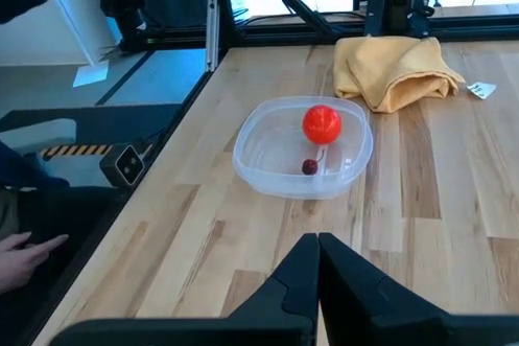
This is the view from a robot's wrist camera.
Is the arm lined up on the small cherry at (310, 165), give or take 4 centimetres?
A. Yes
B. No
B.
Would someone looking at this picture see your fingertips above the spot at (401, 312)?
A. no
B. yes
B.
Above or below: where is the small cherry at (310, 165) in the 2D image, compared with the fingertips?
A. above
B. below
A.
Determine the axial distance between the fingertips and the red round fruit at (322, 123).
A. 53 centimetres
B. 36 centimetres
B.
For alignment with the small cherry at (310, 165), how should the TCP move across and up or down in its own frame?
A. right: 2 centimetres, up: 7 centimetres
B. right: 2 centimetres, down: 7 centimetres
B.
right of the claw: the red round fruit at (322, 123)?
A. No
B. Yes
B.
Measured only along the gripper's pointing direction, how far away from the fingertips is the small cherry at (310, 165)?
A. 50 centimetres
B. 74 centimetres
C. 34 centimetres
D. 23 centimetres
C.
